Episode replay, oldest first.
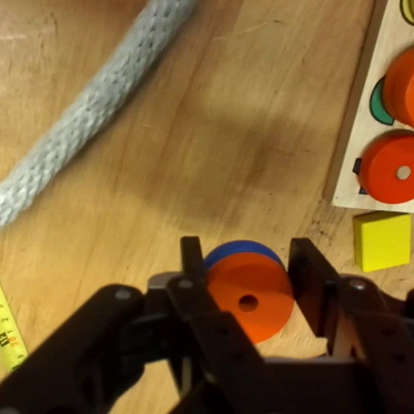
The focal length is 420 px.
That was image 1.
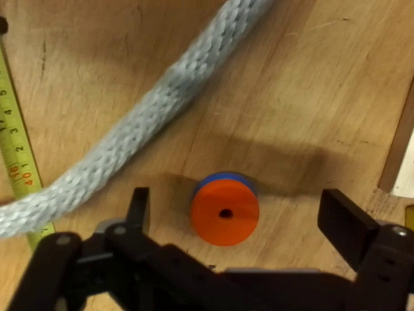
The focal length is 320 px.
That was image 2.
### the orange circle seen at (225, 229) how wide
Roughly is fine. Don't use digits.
four centimetres

